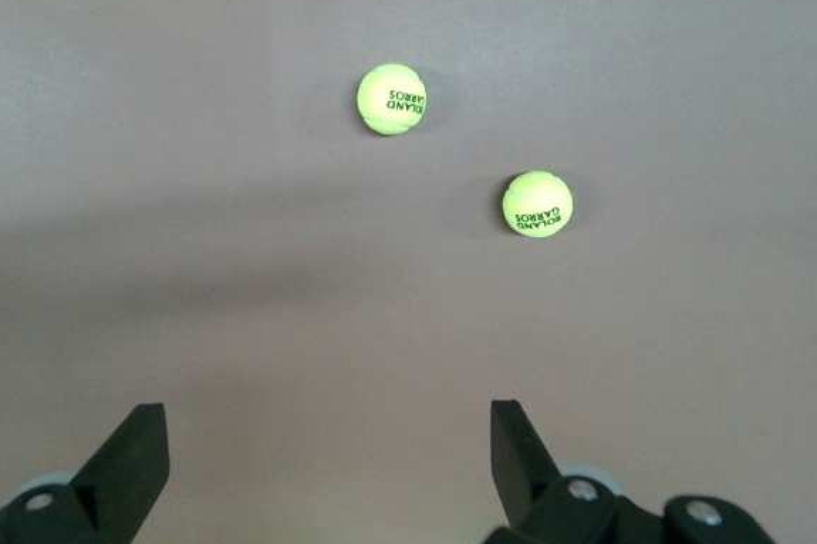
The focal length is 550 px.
[INFO] TCP approach distance the fuzzy yellow-green tennis ball at (392, 91) (mm): 368
[INFO] the fuzzy yellow-green tennis ball at (392, 91) lateral displacement relative to the gripper (mm; count right as positive): 40
[INFO] required vertical end effector shift to the fuzzy yellow-green tennis ball at (392, 91), wrist frame (mm; count down as positive): -130
